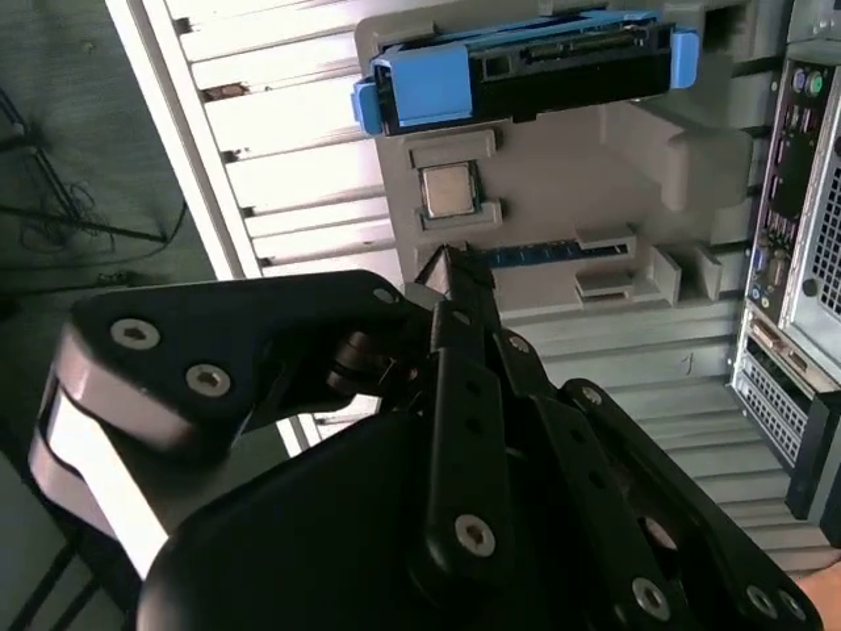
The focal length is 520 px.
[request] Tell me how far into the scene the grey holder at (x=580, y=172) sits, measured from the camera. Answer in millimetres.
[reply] 341mm.
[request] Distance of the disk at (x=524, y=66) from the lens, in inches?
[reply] 7.0in.
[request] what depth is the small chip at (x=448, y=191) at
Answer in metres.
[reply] 0.342m.
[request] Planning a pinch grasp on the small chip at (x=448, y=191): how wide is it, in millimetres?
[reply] 33mm.
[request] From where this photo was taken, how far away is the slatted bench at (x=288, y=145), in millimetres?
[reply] 349mm.
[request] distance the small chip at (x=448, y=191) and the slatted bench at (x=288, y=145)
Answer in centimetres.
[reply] 11.2cm.
